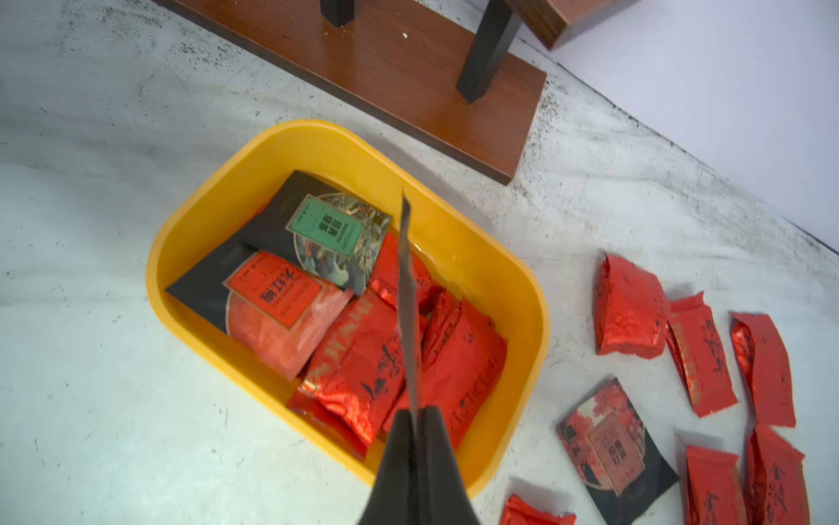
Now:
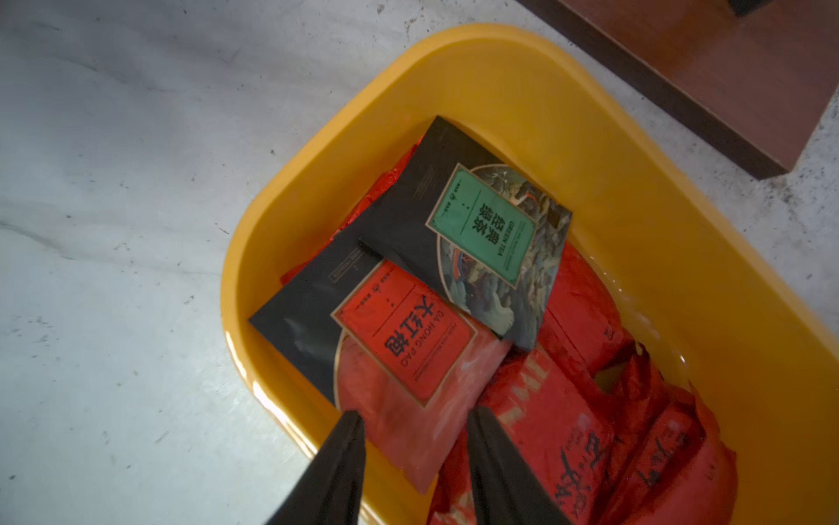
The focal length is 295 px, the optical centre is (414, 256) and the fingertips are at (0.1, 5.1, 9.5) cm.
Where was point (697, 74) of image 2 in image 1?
[453, 134]
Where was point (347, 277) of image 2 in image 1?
[233, 261]
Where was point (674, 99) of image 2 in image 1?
[445, 148]
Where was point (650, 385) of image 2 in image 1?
[445, 306]
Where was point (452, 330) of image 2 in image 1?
[307, 286]
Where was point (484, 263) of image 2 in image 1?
[326, 246]
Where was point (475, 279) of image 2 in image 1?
[321, 256]
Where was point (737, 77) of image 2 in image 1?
[475, 133]
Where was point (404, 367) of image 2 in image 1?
[274, 308]
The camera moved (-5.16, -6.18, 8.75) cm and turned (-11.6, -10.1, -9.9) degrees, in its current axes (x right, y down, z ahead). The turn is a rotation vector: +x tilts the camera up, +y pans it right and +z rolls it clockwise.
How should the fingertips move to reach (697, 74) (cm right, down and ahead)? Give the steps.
In image 1: (453, 134)
Lens distortion: small
Without the rotation = (453, 134) rotated by (11.6, 10.1, 9.9) degrees = (546, 63)
Shift in x = 546 − 697 = -151 px
Pixels from centre = 546 − 414 = 132 px
Depth = (focal length × move right − pixels from centre × move ahead) ÷ shift = (295 × (-5.16) − 132 × 8.75) ÷ (-151) = (-1522.2 − 1155) ÷ (-151) = -2677.2 ÷ (-151) = 17.7 cm
Right of the camera ≈ 17.1 cm
Down from the camera ≈ -10.2 cm
From the fingertips = (right, down, depth) − fingertips = (17.1, -10.2, 17.7) − (0.1, 5.1, 9.5) = (17.0, -15.3, 8.2) cm
If I closed now, would that point be between the fingertips? no
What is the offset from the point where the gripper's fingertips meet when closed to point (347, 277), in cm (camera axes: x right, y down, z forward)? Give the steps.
In image 1: (233, 261)
Lens distortion: small
Without the rotation = (233, 261) rotated by (11.6, 10.1, 9.9) degrees = (301, 178)
Shift in y = 178 − 277 = -99 px
Pixels from centre = 178 − 256 = -78 px
Depth = (focal length × move down − pixels from centre × move ahead) ÷ shift = (295 × (-6.18) − (-78) × 8.75) ÷ (-99) = (-1823.1 − (-682.5)) ÷ (-99) = -1140.6 ÷ (-99) = 11.5 cm
Right of the camera = (x − centre x) × depth ÷ focal length = (347 − 414) × 11.5 ÷ 295 = -2.6 cm
Down from the camera = (y − centre y) × depth ÷ focal length = (277 − 256) × 11.5 ÷ 295 = 0.8 cm
From the fingertips = (right, down, depth) − fingertips = (-2.6, 0.8, 11.5) − (0.1, 5.1, 9.5) = (-2.7, -4.3, 2.0) cm
If I closed now, would that point be between the fingertips? no
